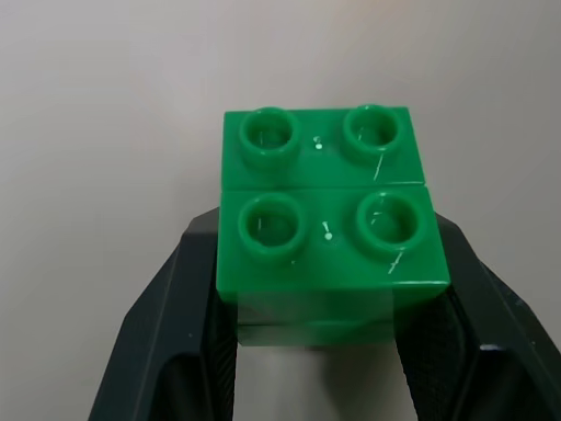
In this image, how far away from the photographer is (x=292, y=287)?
2.54 inches

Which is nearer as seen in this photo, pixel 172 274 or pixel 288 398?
pixel 172 274

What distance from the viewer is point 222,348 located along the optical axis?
6.7 centimetres

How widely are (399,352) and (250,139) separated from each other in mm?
49

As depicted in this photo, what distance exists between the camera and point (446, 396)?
0.214 ft

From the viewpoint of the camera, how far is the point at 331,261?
66 millimetres

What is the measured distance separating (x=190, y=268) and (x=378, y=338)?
38mm

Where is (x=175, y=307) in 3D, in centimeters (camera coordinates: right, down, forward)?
(-1.5, 1.4, 6.2)

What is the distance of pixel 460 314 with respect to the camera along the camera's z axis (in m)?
0.063

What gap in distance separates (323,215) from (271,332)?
0.025 metres

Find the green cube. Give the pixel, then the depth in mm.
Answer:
(328, 219), 69 mm

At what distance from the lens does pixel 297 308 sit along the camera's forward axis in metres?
0.070

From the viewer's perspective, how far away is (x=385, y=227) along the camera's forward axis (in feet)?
0.229

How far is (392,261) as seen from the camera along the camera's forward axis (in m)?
0.065

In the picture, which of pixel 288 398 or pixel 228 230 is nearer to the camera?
pixel 228 230

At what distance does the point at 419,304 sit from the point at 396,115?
0.032 metres

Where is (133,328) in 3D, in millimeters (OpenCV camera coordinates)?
(-21, 17, 61)

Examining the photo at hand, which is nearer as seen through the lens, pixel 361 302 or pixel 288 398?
pixel 361 302
